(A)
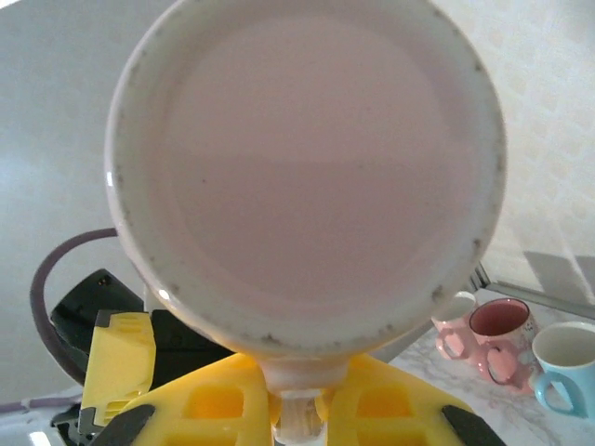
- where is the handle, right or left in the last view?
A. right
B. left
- A
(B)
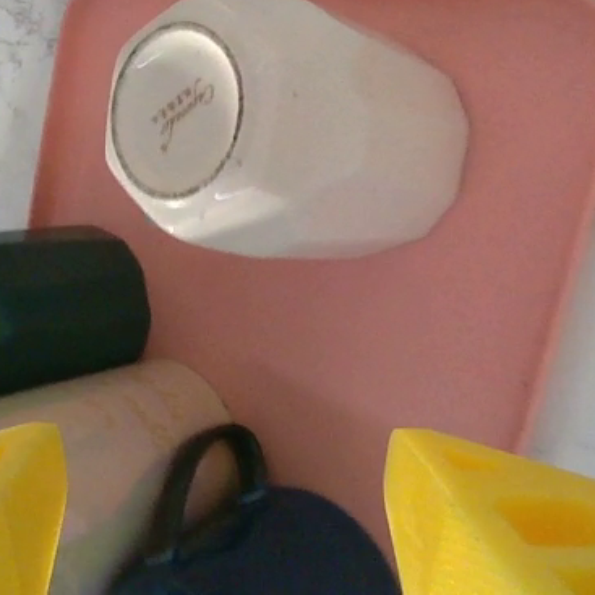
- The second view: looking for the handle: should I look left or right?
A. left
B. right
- A
